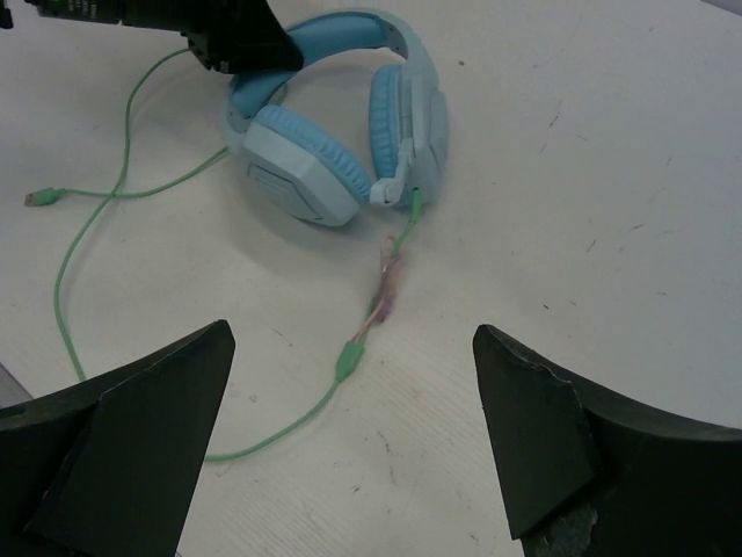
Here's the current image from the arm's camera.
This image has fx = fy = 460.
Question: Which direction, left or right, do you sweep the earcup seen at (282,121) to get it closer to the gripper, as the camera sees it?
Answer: right

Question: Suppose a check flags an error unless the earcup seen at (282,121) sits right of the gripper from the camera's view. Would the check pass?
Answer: no

